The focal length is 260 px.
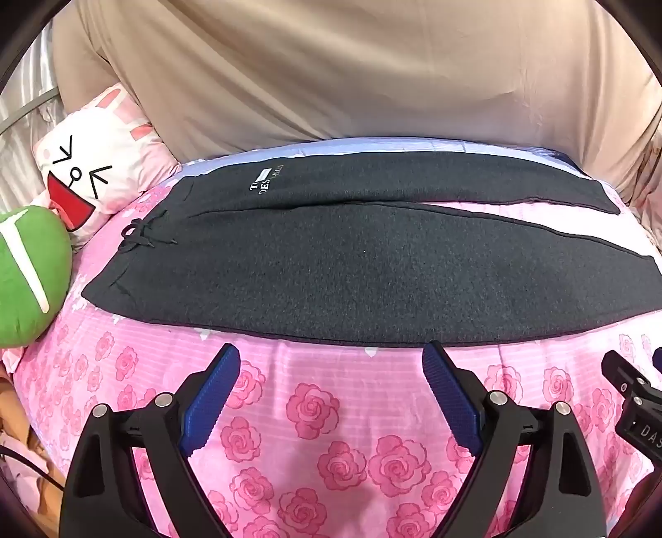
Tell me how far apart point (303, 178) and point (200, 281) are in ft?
0.678

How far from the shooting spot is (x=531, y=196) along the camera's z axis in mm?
276

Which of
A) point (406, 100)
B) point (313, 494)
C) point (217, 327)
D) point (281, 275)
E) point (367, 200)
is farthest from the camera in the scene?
point (406, 100)

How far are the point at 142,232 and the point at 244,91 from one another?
0.318m

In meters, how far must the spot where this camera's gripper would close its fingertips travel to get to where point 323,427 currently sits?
0.061

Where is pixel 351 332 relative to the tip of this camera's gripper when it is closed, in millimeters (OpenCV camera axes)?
(13, 5, 52)

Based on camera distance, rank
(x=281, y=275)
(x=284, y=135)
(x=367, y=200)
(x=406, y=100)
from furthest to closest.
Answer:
(x=284, y=135) → (x=406, y=100) → (x=367, y=200) → (x=281, y=275)

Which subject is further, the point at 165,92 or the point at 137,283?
the point at 165,92

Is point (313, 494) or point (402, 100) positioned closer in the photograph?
point (313, 494)

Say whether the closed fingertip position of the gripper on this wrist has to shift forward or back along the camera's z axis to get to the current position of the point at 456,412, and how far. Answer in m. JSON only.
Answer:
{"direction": "back", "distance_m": 0.059}

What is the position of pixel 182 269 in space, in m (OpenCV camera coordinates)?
(-0.156, -0.008, 0.234)

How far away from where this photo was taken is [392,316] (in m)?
0.186

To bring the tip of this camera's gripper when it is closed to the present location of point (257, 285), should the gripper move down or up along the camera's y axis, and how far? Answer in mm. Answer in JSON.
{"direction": "up", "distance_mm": 28}

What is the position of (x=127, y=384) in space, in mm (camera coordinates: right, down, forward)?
(-189, 99, 162)

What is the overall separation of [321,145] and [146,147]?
0.429 meters

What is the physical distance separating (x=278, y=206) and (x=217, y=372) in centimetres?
24.5

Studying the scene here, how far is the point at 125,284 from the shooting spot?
241 millimetres

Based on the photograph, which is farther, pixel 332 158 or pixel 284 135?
pixel 284 135

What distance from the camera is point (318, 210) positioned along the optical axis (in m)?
0.277

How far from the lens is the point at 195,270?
0.230 metres

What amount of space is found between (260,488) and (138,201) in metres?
0.603

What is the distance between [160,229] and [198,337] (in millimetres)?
211

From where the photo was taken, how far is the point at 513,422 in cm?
5.3

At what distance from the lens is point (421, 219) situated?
252mm

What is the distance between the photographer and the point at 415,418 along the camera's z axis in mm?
138

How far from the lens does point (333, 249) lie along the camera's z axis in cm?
23.6

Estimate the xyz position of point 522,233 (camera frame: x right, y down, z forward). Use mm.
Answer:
(217, -50, 231)
